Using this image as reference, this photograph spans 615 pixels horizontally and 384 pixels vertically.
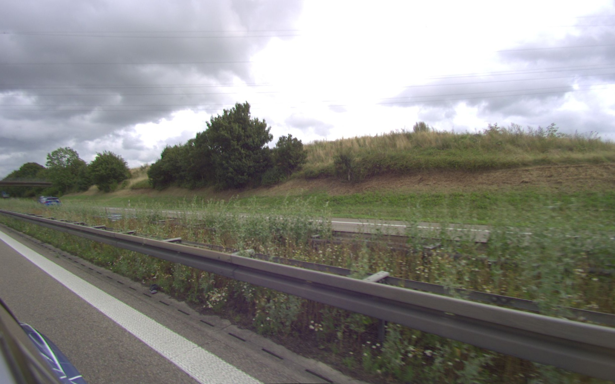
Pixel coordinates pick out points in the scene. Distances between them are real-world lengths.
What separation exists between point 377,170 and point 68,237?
19.4 metres

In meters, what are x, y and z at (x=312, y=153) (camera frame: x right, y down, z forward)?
(1.12, -4.16, 36.44)

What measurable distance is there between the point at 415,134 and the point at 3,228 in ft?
98.0

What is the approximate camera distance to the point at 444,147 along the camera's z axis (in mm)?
25297

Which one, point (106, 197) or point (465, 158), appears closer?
point (465, 158)

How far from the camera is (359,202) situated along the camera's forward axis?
2195cm

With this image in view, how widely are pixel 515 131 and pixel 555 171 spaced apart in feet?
22.4

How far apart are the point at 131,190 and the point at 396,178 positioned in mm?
49031

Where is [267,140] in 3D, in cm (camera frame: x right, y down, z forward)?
(-371, -530, 3424)

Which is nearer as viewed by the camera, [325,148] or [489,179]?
[489,179]

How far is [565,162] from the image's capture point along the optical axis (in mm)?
17003

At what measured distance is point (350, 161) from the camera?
80.9 feet

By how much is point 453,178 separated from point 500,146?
232 inches

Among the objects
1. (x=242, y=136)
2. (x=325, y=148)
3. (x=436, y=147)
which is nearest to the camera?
(x=436, y=147)

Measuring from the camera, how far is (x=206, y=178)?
38.9 metres

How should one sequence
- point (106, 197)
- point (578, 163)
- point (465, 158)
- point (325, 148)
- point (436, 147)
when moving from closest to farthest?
point (578, 163) < point (465, 158) < point (436, 147) < point (325, 148) < point (106, 197)

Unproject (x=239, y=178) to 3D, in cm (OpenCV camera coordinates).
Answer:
(-622, -122, 3152)

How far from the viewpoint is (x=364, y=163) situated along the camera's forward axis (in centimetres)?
2480

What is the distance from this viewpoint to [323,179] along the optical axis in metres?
27.3

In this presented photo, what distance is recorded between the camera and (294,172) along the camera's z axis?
30.6m

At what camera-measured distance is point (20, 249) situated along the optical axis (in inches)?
363

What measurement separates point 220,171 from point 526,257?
106 ft

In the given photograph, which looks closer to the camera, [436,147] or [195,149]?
[436,147]
